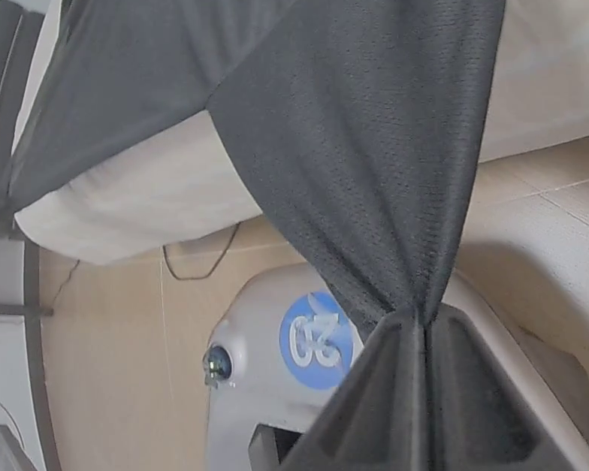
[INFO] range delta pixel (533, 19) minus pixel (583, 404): -0.214 m.
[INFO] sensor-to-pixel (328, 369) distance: 0.387 m.
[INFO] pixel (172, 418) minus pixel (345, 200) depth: 0.978 m.
